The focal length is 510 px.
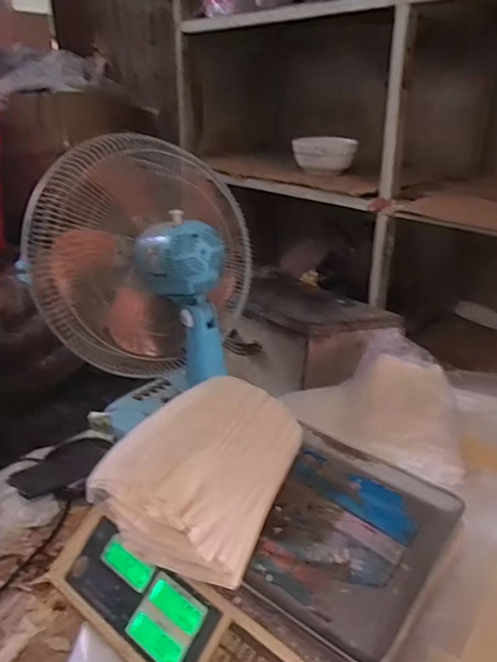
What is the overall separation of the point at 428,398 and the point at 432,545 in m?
0.34

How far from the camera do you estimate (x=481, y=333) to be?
1305mm

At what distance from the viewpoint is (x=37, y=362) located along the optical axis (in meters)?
1.73

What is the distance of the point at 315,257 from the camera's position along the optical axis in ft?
5.86

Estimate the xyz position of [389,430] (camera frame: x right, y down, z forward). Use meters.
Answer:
(0.205, 0.144, 0.750)

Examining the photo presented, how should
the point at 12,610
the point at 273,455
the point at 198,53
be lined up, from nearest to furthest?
the point at 273,455
the point at 12,610
the point at 198,53

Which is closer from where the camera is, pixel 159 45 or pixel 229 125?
pixel 229 125

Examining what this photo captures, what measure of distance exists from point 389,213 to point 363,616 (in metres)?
0.78

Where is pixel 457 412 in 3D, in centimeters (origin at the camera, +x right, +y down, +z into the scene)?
(31.6, 12.4, 78.0)

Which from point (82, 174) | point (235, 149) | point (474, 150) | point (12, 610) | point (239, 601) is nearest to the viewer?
point (239, 601)

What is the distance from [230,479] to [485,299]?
1.06m

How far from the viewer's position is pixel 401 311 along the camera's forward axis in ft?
4.96

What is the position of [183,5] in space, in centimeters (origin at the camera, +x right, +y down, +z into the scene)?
(-18.0, -90.4, 142.9)

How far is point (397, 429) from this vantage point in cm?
75.2

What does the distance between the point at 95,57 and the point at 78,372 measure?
1272 millimetres

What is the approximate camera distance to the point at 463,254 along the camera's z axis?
4.389ft

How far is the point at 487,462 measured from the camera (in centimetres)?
68.4

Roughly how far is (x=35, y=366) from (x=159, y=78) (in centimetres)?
110.3

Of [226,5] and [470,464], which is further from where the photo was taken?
[226,5]

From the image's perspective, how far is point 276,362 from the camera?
103.3cm

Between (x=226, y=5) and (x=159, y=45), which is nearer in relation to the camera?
(x=226, y=5)

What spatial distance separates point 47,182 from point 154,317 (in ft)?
0.92

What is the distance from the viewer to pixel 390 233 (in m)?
1.08
